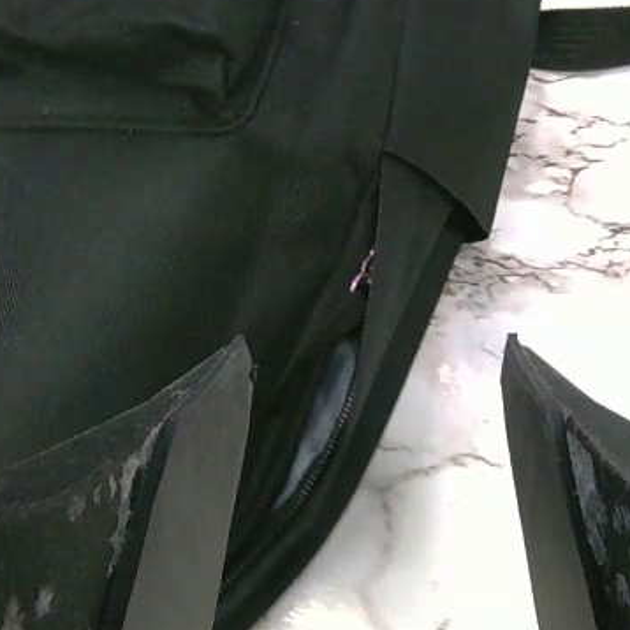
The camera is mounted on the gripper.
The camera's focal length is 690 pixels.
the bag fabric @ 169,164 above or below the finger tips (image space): Above.
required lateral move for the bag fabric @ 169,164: Left.
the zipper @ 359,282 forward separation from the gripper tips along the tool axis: 0.06m.
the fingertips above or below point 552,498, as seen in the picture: Above.
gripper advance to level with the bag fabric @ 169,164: 0.06m.
